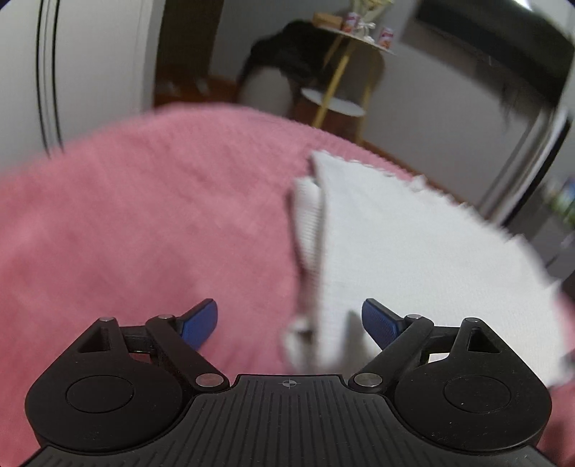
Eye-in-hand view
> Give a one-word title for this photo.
Laundry
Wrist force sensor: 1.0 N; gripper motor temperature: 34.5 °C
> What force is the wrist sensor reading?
The wrist force sensor reads 1.0 N.
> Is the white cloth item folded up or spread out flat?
The white cloth item is folded up.
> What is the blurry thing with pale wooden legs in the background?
a small stool or stand
> Does the spot at pixel <318, 243> lie farther from the camera than the white knit garment at <395, 244>?
no
